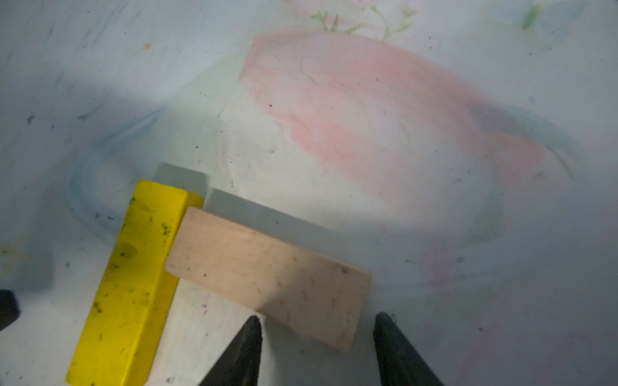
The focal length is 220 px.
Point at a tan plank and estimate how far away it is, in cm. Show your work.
Location: (284, 280)
Edges: (176, 236), (361, 314)
Size in the image = sqrt((361 - 176)**2 + (314 - 236)**2) = 201 px
Physical size ~ 8.8 cm
Distance from the camera = focal length * physical size / size in the image = 220 * 8.8 / 201 = 9.6 cm
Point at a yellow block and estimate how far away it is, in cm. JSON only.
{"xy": [121, 334], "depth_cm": 9.6}
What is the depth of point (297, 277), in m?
0.091
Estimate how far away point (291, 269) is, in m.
0.092
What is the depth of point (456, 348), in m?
0.092
